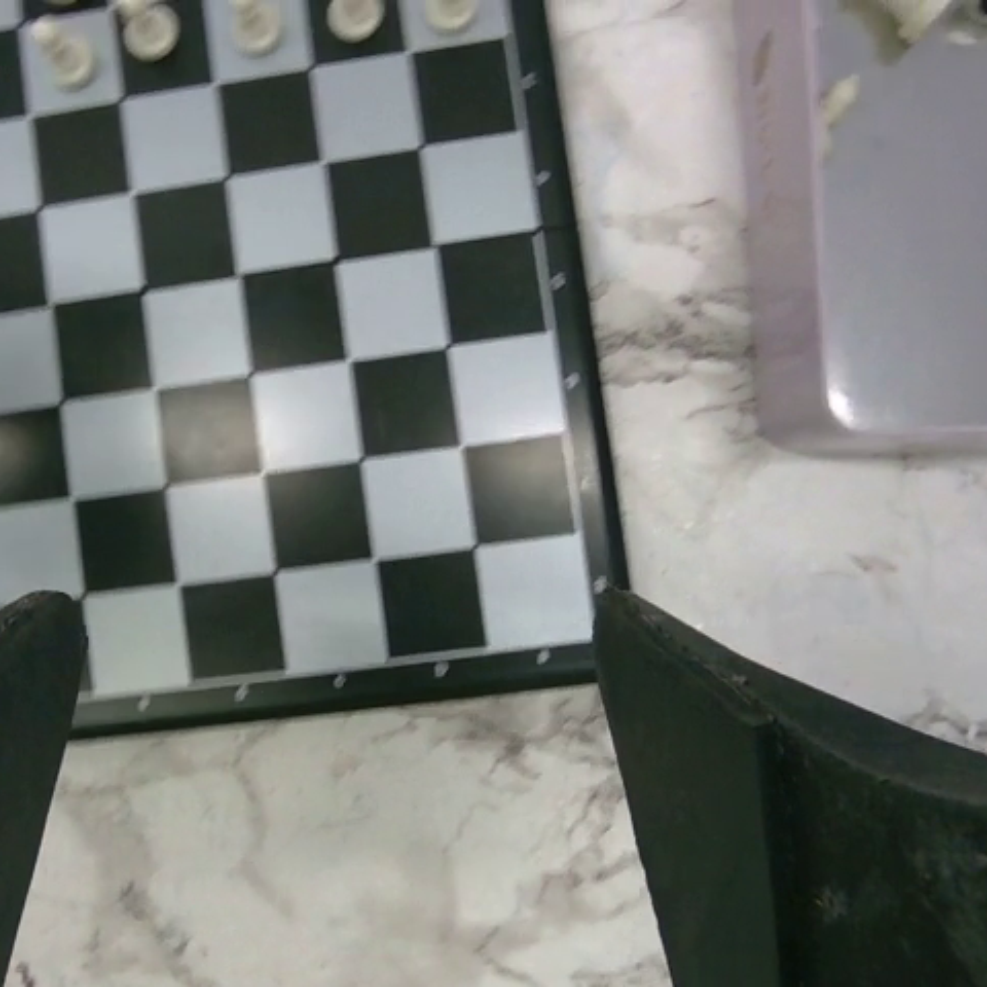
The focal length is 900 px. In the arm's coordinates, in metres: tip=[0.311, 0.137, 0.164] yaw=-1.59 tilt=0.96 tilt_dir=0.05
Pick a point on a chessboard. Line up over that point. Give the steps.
Chessboard: at (175, 348)
Where the gripper would land: (392, 594)
Offset right in the image ≈ -0.069 m
Offset up in the image ≈ 0.079 m
Image right, in the arm's axes = (cos(yaw), sin(yaw)) = (cos(-1.59), sin(-1.59)) = (-0.019, -1.000)
Image up, in the arm's axes = (-sin(yaw), cos(yaw)) = (1.000, -0.019)
Move = offset right × image right + offset up × image up = -0.069 × (-0.019, -1.000) + 0.079 × (1.000, -0.019) = (0.080, 0.067) m
Goal = tip + move = (0.311, 0.137) + (0.080, 0.067) = (0.391, 0.204) m
Distance to move = √(0.080² + 0.067²) = 0.104 m
Lined up already (within 0.02 m)? 0.104 ≥ 0.02, so no
